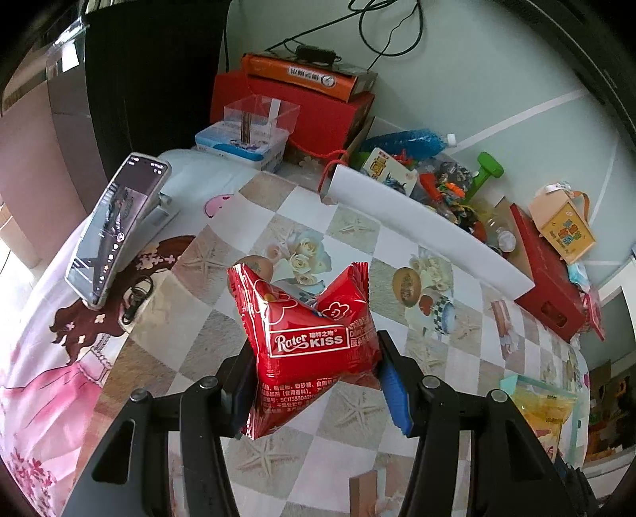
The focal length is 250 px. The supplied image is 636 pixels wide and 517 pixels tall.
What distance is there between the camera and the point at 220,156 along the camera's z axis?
0.340 m

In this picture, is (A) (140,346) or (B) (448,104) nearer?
(A) (140,346)

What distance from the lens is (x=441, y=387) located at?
0.070 m

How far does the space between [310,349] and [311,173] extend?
1.397 feet

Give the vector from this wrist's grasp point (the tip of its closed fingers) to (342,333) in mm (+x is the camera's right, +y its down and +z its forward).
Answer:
(10, -13, -42)

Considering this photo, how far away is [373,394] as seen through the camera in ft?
0.657

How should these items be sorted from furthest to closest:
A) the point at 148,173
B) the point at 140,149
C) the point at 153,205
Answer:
1. the point at 140,149
2. the point at 153,205
3. the point at 148,173

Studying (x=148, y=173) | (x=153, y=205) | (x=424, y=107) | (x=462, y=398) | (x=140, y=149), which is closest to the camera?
(x=462, y=398)

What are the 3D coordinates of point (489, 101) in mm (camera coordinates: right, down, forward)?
(394, -394, 345)

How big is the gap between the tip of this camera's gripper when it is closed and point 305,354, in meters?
0.048

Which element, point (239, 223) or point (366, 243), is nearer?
point (239, 223)

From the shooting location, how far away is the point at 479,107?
1.214 feet

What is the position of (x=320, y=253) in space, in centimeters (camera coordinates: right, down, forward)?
(0.4, -2.2, 26.5)

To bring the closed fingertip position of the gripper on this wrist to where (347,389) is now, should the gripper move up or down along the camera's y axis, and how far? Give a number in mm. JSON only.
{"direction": "down", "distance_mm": 68}

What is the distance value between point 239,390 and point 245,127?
1.240 feet

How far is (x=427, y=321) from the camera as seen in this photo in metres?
0.256

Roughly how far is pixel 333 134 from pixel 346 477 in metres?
0.479

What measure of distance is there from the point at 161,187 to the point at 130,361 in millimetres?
167

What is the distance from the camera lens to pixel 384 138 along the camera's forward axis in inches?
19.07

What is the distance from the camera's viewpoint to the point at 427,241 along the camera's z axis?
34.2cm

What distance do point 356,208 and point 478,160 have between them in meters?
0.376

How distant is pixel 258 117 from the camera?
308 mm

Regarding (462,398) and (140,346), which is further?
(140,346)

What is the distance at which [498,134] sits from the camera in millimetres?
392

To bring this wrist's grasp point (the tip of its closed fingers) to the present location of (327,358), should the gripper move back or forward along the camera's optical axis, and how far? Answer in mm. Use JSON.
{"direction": "back", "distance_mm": 47}

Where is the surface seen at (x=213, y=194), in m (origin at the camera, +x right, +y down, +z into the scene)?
(-0.131, -0.101, 0.280)

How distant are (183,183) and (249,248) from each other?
0.492ft
